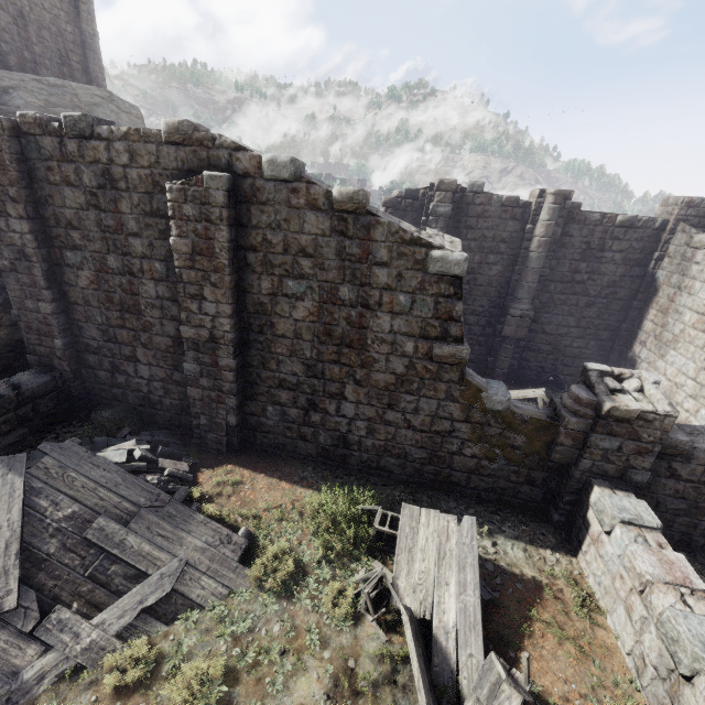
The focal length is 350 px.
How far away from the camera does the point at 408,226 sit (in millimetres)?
7184

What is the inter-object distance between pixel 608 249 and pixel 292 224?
13765 millimetres

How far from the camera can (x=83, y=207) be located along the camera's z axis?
8.04 metres

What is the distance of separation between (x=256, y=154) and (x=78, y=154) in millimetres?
4087

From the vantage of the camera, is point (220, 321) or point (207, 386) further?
point (207, 386)

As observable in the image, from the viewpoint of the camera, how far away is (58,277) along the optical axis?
353 inches

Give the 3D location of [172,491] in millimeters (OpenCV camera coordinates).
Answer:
(-3848, 2977, 7531)

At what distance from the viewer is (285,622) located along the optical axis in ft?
18.6

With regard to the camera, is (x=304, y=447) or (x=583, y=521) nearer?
(x=583, y=521)

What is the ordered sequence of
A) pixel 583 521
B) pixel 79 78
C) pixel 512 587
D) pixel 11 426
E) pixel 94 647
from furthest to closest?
pixel 79 78
pixel 11 426
pixel 583 521
pixel 512 587
pixel 94 647

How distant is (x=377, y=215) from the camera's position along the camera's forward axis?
6.88m

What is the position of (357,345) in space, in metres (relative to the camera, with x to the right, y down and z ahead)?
(0.11, -0.16, 8.02)

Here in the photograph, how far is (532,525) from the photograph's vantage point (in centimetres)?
834

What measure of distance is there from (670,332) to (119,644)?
57.1 feet

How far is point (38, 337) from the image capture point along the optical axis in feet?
31.1

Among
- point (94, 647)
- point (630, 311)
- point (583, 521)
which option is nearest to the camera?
point (94, 647)

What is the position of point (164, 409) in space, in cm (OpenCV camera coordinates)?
(-531, 160, 997)

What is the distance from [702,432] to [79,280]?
14864 millimetres

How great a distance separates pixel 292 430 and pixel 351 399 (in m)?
1.95

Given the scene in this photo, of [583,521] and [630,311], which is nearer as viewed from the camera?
[583,521]

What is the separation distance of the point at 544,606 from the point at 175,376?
9.63m

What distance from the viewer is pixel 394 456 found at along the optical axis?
898 cm

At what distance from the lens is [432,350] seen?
7668 mm
